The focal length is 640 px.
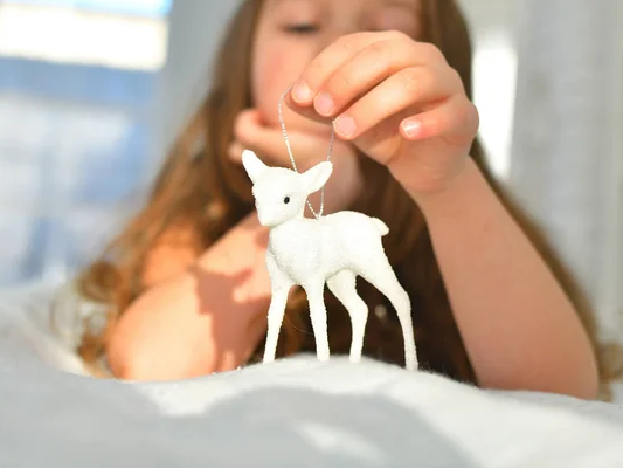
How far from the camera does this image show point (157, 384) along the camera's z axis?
0.28 meters

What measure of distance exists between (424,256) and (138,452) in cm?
30

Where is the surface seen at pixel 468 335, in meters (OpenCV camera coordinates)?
(0.11, 0.07, 0.45)

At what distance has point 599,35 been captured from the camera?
1457 millimetres

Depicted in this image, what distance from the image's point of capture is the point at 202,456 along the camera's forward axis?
211 mm

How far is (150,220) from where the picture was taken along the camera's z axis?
0.78m

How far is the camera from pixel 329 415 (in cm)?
24

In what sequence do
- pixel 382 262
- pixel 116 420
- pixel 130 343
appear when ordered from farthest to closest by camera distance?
pixel 130 343 > pixel 382 262 > pixel 116 420

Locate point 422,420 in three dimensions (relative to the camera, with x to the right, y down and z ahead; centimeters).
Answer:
(4, 7, 24)

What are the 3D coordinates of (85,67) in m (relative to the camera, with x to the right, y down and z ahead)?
(-0.89, -0.66, 2.54)

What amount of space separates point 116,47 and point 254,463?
8.50ft

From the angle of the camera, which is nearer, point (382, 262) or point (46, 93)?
point (382, 262)

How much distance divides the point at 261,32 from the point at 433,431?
48 centimetres

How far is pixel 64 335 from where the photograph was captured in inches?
26.0

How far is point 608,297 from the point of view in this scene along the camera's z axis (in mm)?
1399

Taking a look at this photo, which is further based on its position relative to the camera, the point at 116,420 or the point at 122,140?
the point at 122,140

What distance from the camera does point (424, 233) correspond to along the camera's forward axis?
463 mm

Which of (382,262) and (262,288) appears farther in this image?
(262,288)

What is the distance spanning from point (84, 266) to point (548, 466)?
0.74m

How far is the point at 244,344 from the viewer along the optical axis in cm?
47

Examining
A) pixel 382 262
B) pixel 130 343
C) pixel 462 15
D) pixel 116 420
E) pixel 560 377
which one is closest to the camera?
pixel 116 420

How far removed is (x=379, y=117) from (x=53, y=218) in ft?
7.71

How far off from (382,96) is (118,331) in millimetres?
345
